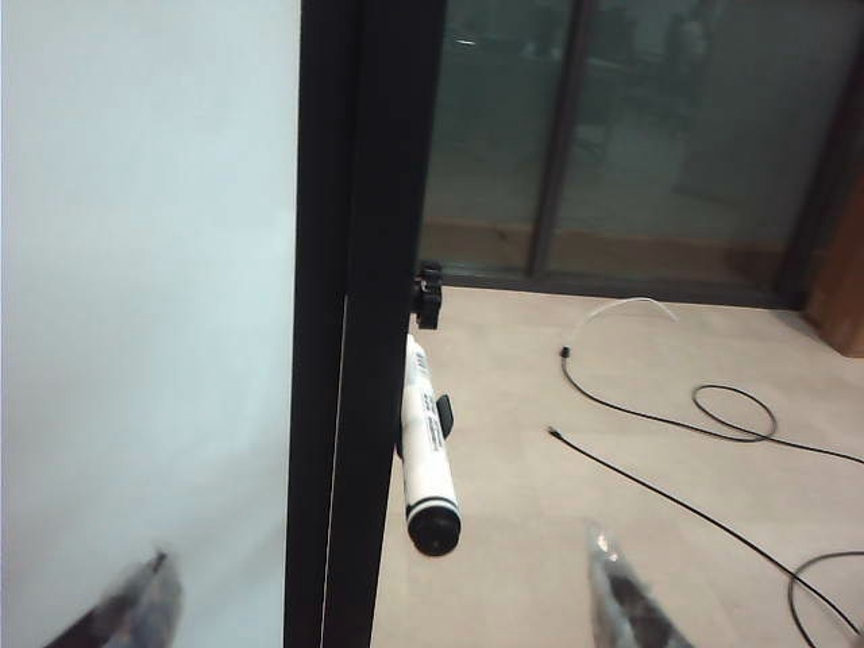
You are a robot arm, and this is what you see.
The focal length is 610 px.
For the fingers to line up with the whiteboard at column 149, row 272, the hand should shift 8.1 cm left.
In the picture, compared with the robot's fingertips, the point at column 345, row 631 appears lower.
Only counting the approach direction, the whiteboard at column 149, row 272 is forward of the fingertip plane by 10.3 cm.
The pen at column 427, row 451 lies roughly 10.4 cm from the fingertips.
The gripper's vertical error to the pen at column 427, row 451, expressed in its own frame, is 5.8 cm down.
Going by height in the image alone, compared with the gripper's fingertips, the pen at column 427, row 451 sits higher.
